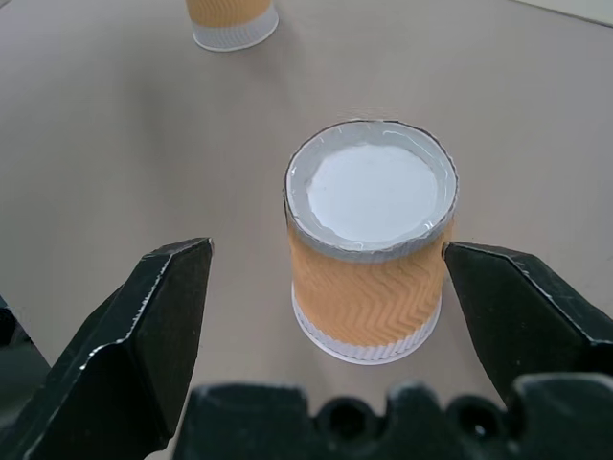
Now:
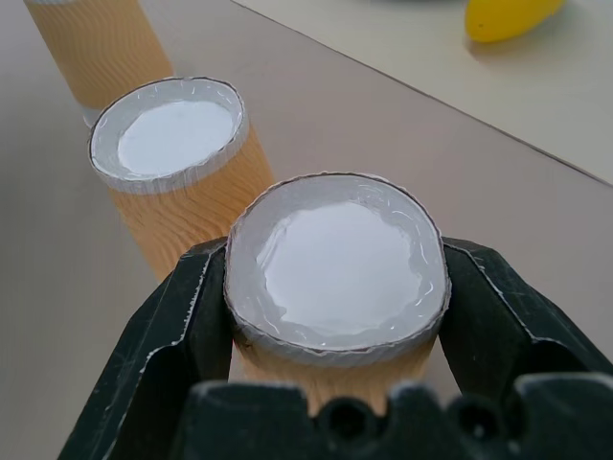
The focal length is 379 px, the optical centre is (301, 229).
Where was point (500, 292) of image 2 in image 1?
on the gripper
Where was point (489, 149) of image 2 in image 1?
[529, 30]
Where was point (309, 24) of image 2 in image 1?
out of view
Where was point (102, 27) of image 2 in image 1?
out of view
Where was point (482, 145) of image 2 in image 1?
[522, 28]
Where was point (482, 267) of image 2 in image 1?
on the gripper
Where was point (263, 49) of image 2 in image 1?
out of view
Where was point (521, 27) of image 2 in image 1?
out of view
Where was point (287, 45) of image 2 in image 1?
out of view
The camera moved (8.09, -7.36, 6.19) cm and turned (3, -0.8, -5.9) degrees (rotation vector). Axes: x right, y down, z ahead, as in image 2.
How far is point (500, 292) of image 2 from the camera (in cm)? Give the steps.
In image 1: it moves with the camera, so can't triangulate
Depth ≈ 6.6 cm
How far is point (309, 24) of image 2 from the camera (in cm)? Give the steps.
In image 1: out of view, so can't triangulate
Depth ≈ 34.7 cm
